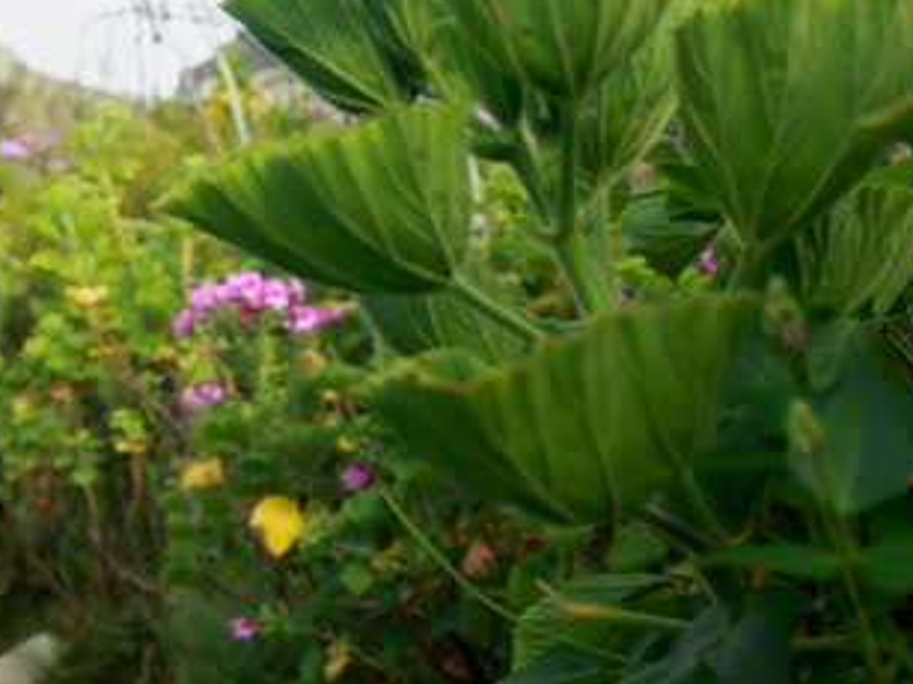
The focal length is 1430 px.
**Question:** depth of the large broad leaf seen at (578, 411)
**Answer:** 48.1 cm

